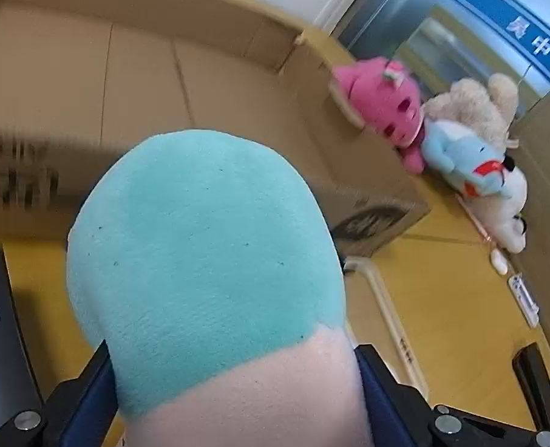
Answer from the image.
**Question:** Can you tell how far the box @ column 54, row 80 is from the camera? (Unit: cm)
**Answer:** 26.6

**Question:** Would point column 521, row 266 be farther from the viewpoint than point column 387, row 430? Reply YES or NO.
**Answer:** YES.

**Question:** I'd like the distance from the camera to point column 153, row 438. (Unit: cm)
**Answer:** 8.4

